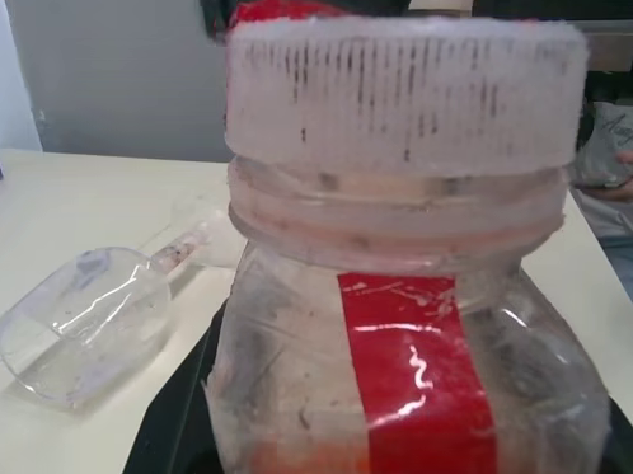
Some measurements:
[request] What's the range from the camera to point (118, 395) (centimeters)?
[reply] 27.1 centimeters
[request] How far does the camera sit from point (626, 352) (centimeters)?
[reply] 29.5 centimeters
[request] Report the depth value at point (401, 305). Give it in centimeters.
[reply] 6.1 centimeters
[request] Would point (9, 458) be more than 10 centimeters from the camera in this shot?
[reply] Yes
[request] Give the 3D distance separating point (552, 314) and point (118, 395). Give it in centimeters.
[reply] 25.8 centimeters
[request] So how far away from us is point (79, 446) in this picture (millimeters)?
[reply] 243 millimeters
